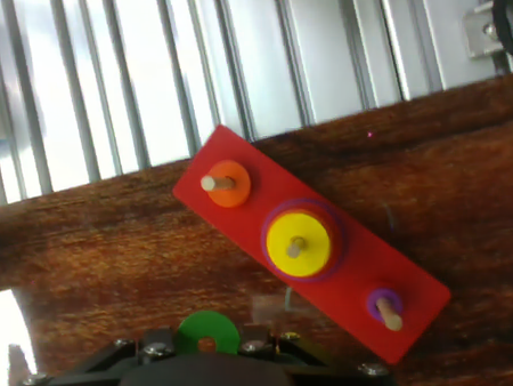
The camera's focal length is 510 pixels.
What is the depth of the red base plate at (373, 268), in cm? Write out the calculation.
True size ≈ 17.7 cm
Edges: (195, 158), (423, 329)
Size in the image = √((423 - 195)² + (329 - 158)²) = 285 px
Distance from the camera = focal length · true size / size in the image = 510 · 17.7 / 285 = 31.7 cm
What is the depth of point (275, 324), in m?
0.344
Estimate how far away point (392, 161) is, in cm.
32.5
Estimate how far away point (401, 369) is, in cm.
32.8
